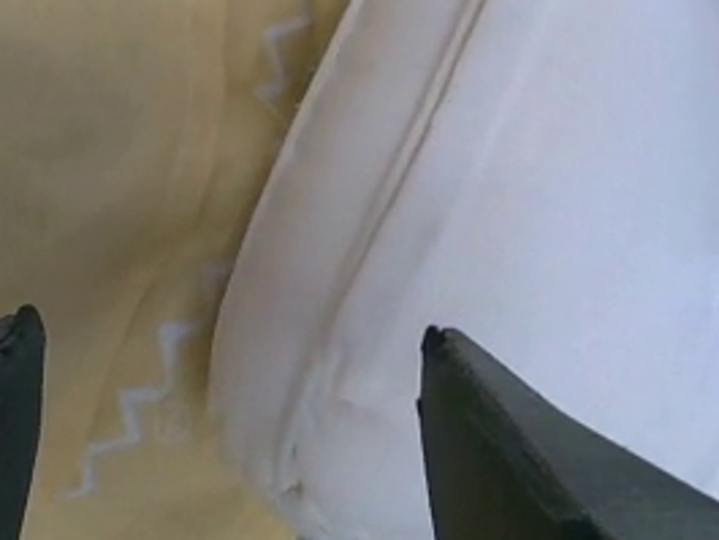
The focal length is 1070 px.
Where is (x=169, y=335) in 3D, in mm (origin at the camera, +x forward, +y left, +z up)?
(246, 44, -15)

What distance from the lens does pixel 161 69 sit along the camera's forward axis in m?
0.23

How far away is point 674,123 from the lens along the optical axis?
0.780 ft

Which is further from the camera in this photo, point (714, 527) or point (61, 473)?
point (61, 473)

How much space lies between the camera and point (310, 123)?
235 mm

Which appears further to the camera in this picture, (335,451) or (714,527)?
(335,451)

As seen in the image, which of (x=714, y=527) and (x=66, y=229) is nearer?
(x=714, y=527)

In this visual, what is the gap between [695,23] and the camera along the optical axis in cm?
23.8

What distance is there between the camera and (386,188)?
8.42 inches

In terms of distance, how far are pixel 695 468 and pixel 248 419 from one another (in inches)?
4.34

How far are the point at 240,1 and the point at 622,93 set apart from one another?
0.307 feet

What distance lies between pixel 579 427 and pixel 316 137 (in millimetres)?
133

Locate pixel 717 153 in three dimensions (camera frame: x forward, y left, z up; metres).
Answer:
(0.249, -0.081, 0.027)

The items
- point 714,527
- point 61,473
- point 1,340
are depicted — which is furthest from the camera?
point 61,473

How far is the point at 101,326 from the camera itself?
0.23 meters

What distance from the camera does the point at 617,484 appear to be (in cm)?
9.3

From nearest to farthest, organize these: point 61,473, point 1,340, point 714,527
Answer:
point 714,527
point 1,340
point 61,473

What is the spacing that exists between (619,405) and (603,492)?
0.15 metres

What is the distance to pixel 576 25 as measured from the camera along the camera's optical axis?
222 mm

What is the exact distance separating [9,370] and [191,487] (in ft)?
0.49

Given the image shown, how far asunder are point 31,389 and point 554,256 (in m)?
0.12

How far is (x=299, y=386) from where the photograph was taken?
0.21m

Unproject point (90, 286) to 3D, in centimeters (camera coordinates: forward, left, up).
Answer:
(23.0, 5.9, -0.4)
